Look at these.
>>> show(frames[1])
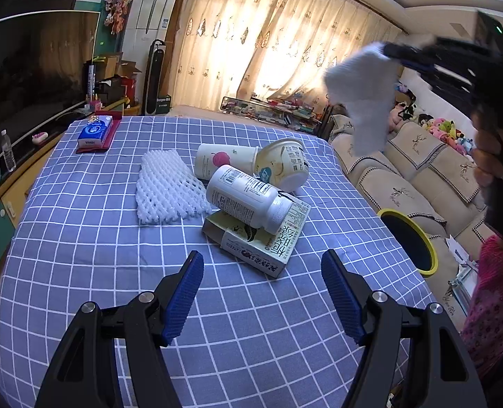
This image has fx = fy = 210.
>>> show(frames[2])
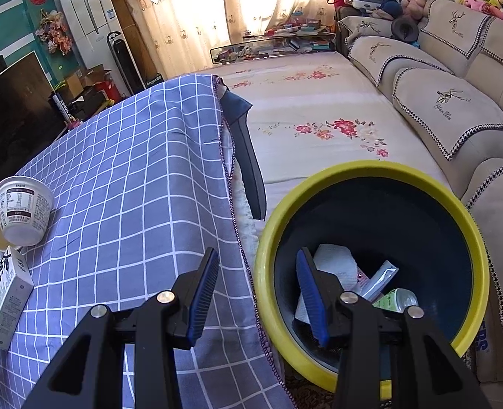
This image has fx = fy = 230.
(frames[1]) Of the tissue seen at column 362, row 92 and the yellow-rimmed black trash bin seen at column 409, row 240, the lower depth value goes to the tissue.
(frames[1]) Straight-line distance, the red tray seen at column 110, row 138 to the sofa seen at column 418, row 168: 2192 millimeters.
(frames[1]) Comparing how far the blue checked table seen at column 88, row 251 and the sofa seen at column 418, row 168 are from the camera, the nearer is the blue checked table.
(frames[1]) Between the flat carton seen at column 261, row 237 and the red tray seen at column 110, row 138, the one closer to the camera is the flat carton.
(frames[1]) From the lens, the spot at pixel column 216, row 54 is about 2210 millimeters away.
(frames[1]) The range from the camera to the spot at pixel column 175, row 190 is 257 millimeters.
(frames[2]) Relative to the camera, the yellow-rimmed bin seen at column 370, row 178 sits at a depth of 229 millimeters.
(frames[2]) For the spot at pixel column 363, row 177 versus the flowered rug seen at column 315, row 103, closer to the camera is the spot at pixel column 363, row 177.
